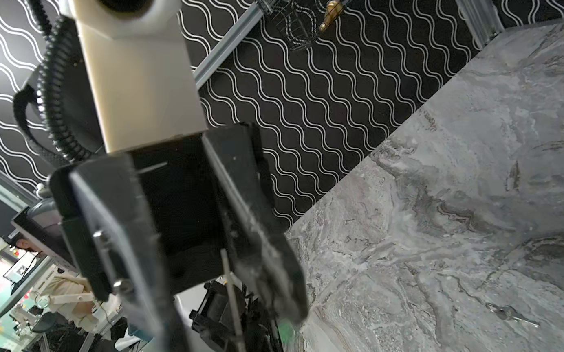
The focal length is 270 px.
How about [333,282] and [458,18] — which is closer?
[333,282]

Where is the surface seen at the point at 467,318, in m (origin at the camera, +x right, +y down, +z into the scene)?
(0.204, 0.150, 0.325)

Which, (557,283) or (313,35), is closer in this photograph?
(557,283)

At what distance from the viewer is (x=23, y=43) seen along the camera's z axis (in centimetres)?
49.7

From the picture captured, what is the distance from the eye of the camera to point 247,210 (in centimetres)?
9.6

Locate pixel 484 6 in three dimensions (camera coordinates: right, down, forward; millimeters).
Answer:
(439, -346, 694)

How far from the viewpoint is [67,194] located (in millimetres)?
99

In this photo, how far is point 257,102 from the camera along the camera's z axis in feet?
2.140

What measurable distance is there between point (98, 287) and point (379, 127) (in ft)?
2.395

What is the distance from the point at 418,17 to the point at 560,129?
398mm

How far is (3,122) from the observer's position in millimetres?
521

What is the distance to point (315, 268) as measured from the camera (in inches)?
20.91

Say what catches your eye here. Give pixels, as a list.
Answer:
- ring (508, 313)

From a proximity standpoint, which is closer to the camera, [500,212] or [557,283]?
[557,283]

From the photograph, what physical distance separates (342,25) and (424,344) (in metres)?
0.595

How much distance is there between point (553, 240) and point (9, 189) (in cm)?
94.8

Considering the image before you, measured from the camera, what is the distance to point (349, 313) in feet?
1.366

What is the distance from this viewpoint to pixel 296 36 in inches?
24.98
